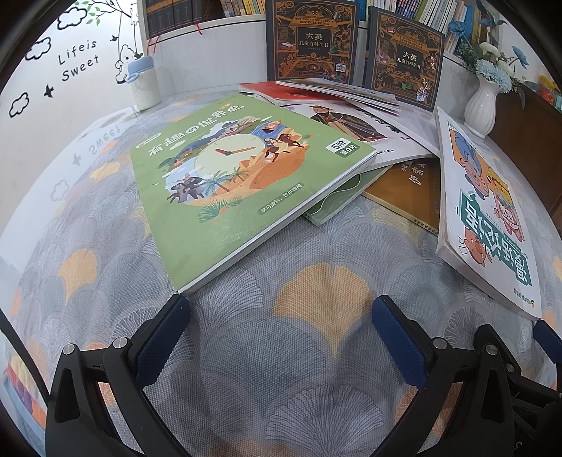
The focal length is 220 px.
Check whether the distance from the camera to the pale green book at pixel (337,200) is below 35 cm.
Yes.
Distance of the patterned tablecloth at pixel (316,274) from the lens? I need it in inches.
4.6 in.
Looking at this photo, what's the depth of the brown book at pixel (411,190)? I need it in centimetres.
15.7 cm.
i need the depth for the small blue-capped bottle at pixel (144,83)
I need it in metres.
0.328 m.
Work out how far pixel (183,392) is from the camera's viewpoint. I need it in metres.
0.077 m.
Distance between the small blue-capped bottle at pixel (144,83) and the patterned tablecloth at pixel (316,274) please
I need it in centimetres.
53.3 cm.
